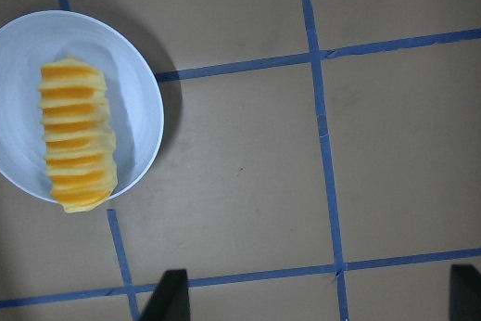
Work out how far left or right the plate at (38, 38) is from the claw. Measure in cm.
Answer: Left by 26.1 cm
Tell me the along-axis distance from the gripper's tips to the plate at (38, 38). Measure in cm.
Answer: Approx. 28.7 cm
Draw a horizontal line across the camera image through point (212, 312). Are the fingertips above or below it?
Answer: Above
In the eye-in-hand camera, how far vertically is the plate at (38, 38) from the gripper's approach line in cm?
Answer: Up by 11.0 cm
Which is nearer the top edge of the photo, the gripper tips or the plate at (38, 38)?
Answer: The plate at (38, 38)
